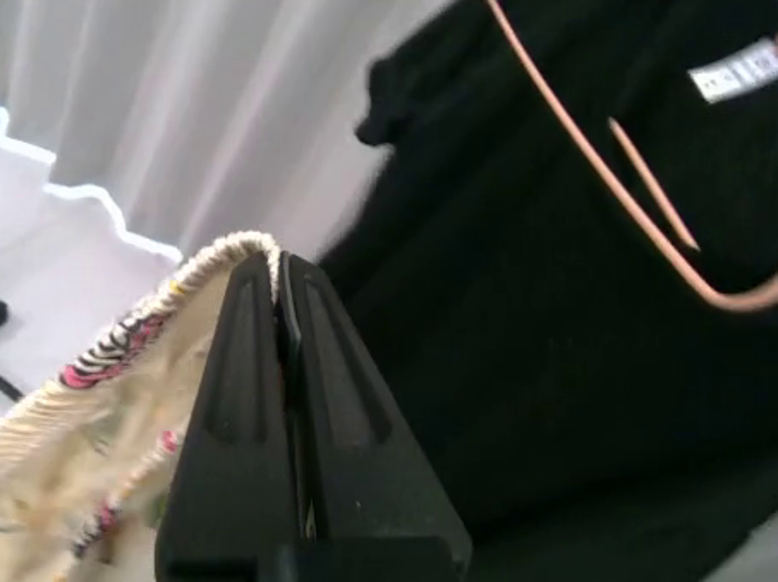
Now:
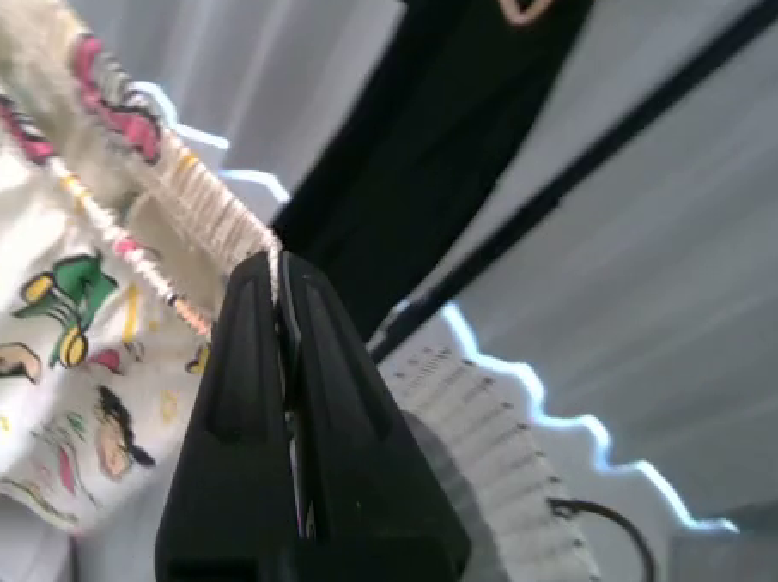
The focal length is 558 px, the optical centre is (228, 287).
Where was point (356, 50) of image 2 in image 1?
[318, 175]
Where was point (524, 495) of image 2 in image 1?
out of view
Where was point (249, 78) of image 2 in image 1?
[201, 195]
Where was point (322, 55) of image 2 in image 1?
[281, 178]
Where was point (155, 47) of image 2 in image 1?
[97, 157]
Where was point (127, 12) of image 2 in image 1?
[67, 121]
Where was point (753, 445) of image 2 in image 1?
out of view
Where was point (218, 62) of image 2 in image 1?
[167, 177]
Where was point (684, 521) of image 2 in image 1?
out of view
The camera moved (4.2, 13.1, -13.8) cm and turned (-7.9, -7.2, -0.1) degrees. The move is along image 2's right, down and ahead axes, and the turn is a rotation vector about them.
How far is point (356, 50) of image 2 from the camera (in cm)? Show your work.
Same point in image 1: (318, 175)
Lens distortion: small
Without the rotation = (318, 175) rotated by (7.9, 7.2, 0.1) degrees = (397, 88)
Disparity in x = 397 - 356 = 41 px
Pixels from centre = 397 - 228 = 169 px
Depth = (focal length * move right - pixels from centre * move ahead) / disparity = (558 * 4.2 - 169 * (-13.8)) / 41 = (2343.6 - (-2332.2)) / 41 = 4675.8 / 41 = 114.0 cm
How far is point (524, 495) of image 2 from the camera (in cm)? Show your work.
Same point in image 1: out of view, so can't triangulate
Depth by eye ~ 72.4 cm
